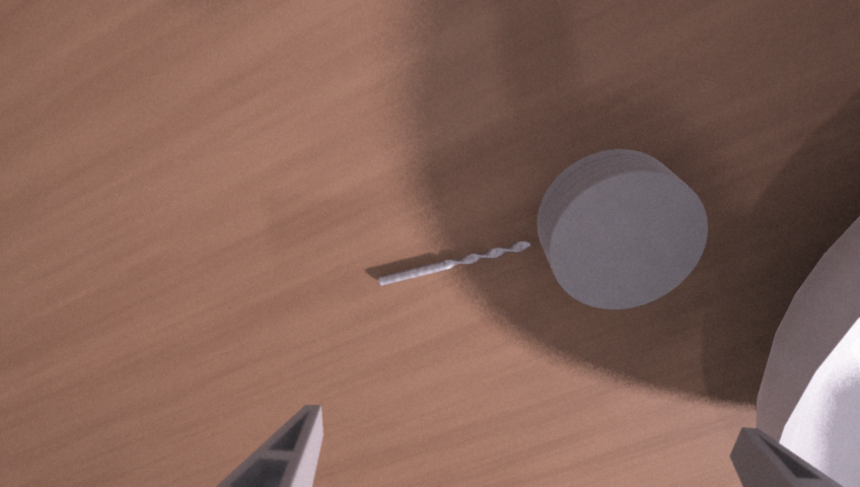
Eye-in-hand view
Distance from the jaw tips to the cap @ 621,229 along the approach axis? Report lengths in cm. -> 5.4
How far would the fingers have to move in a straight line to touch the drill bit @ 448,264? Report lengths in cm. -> 7.0
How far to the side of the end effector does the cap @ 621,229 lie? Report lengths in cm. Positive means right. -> +3.1
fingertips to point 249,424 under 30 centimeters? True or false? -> True.
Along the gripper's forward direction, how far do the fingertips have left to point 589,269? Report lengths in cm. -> 5.4
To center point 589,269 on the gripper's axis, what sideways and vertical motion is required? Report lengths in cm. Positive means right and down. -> (+2.4, -0.6)
